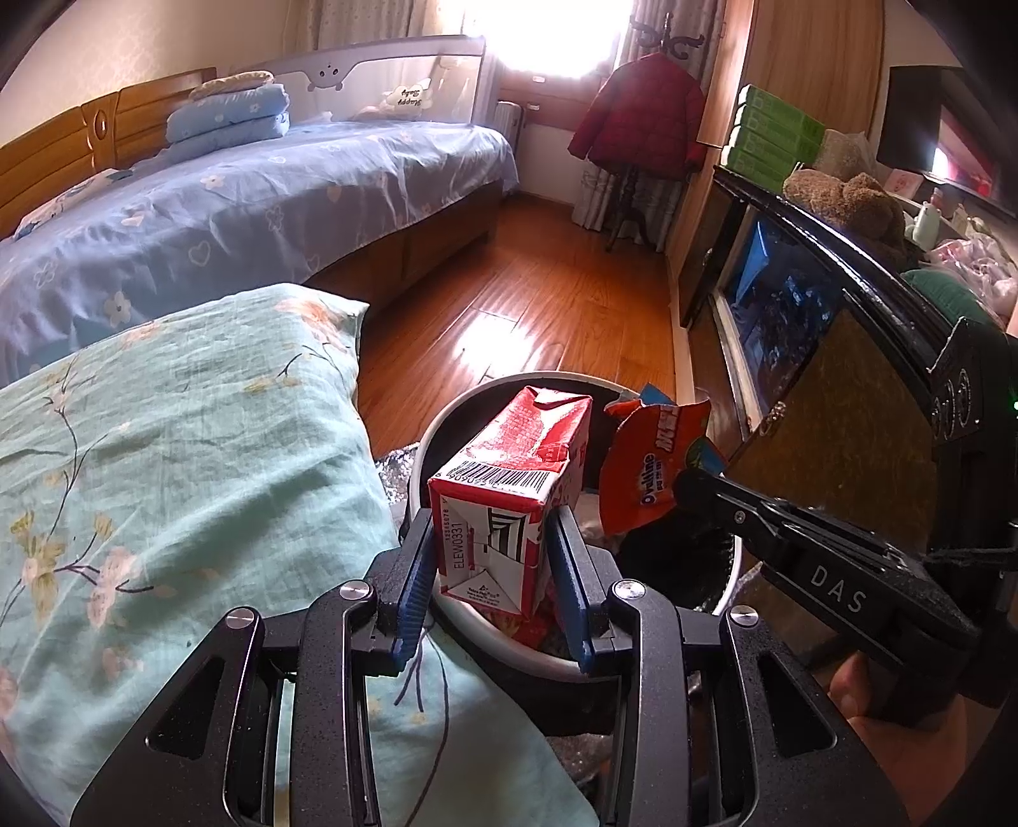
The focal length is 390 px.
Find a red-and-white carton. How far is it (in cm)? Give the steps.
Location: (509, 503)
Endpoints: (440, 468), (552, 508)
Size in pixels = sqrt((552 - 440)^2 + (508 - 468)^2) = 119 px
Physical size ≈ 3.2 cm
Distance = focal length * physical size / size in pixels = 390 * 3.2 / 119 = 10.5 cm
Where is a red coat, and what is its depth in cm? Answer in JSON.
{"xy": [642, 115], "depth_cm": 133.6}
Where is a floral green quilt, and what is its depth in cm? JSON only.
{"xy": [158, 458], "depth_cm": 15.6}
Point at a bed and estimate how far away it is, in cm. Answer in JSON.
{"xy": [254, 204], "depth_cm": 46.4}
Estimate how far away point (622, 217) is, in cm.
184.9
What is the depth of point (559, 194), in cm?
214.8
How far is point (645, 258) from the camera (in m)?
1.847
